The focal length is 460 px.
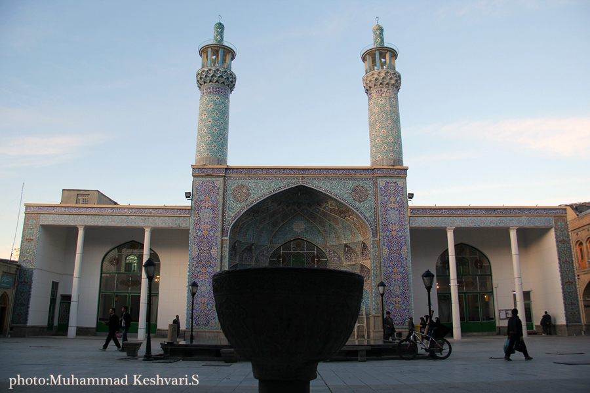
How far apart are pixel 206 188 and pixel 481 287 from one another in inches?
481

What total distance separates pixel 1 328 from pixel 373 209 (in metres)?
14.6

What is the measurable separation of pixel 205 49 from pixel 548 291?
1732 cm

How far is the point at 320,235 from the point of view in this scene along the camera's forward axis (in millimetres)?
19109

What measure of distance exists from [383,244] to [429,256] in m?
3.65

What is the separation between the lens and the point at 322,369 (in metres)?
8.11

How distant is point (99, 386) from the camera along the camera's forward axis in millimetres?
5582

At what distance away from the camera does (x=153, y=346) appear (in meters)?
13.8

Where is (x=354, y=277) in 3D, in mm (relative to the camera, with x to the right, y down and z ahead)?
(445, 607, 3424)

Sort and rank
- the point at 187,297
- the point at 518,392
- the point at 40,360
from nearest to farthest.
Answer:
the point at 518,392, the point at 40,360, the point at 187,297

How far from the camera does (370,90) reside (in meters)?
19.4

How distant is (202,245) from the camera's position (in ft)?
54.5

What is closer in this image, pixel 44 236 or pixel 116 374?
pixel 116 374

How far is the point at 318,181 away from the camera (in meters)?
17.4

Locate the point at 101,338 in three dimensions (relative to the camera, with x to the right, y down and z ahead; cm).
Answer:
(-737, 540, 1738)

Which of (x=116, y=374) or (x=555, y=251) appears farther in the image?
(x=555, y=251)

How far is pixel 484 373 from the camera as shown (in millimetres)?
6832

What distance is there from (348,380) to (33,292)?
15.4 meters

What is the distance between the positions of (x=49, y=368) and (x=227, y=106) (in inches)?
531

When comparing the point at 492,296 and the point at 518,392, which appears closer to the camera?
the point at 518,392

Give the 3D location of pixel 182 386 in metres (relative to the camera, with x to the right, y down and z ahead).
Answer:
(-1.40, 2.37, 5.71)

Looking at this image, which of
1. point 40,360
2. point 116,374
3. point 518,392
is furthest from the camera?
point 40,360

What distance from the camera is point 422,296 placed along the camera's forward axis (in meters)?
18.9
